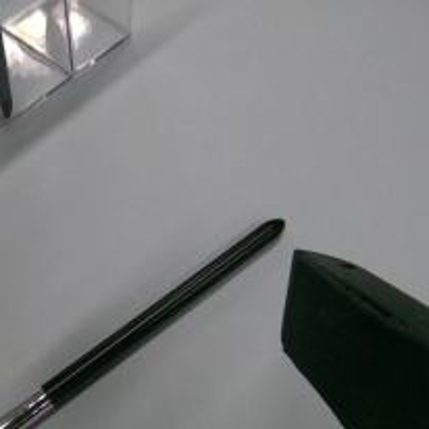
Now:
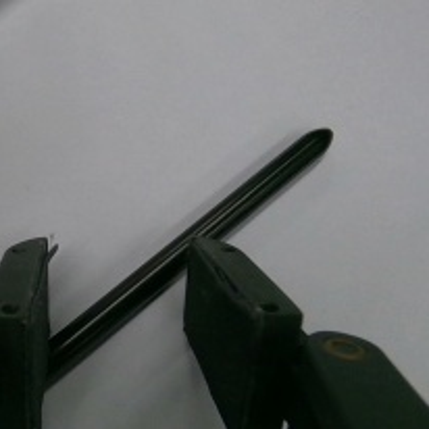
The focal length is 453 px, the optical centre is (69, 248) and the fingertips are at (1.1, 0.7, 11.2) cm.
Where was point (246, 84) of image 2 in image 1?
[221, 186]
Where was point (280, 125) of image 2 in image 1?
[246, 216]
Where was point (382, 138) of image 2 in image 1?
[325, 226]
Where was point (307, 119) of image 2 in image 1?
[267, 211]
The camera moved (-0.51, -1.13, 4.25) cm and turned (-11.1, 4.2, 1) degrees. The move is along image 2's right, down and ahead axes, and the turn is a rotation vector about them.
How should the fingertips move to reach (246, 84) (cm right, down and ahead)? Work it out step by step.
In image 1: (221, 186)
Lens distortion: small
With the camera's turn undone = (221, 186) rotated by (11.1, -4.2, -1) degrees = (189, 93)
Parallax in x = 189 - 246 = -57 px
Pixels from centre = 189 - 69 = 120 px
Depth = (focal length * move right - pixels from centre * move ahead) / parallax = (453 * (-0.51) - 120 * 4.25) / (-57) = (-231.03 - 510) / (-57) = -741.03 / (-57) = 13.0 cm
Right of the camera = (x - centre x) * depth / focal length = (246 - 69) * 13.0 / 453 = 5.1 cm
Down from the camera = (y - centre y) * depth / focal length = (84 - 248) * 13.0 / 453 = -4.7 cm
From the fingertips = (right, down, depth) - fingertips = (5.1, -4.7, 13.0) - (1.1, 0.7, 11.2) = (4.0, -5.4, 1.8) cm
Is that point where the fingertips would close? no
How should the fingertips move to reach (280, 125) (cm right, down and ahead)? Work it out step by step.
In image 1: (246, 216)
Lens distortion: small
With the camera's turn undone = (246, 216) rotated by (11.1, -4.2, -1) degrees = (212, 125)
Parallax in x = 212 - 280 = -68 px
Pixels from centre = 212 - 69 = 143 px
Depth = (focal length * move right - pixels from centre * move ahead) / parallax = (453 * (-0.51) - 143 * 4.25) / (-68) = (-231.03 - 607.75) / (-68) = -838.78 / (-68) = 12.3 cm
Right of the camera = (x - centre x) * depth / focal length = (280 - 69) * 12.3 / 453 = 5.7 cm
Down from the camera = (y - centre y) * depth / focal length = (125 - 248) * 12.3 / 453 = -3.3 cm
From the fingertips = (right, down, depth) - fingertips = (5.7, -3.3, 12.3) - (1.1, 0.7, 11.2) = (4.6, -4.0, 1.1) cm
Is that point where the fingertips would close? no
